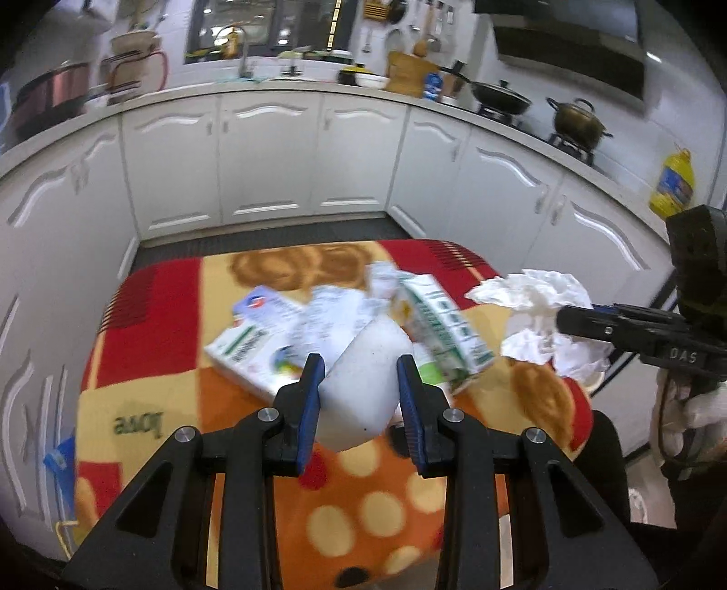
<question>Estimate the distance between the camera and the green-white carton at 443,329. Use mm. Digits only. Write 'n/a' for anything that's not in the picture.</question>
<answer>248</answer>
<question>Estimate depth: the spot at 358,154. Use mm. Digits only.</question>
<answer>1280</answer>
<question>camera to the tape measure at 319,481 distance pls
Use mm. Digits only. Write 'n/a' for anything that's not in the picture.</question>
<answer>n/a</answer>
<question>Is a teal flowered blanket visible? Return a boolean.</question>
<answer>False</answer>
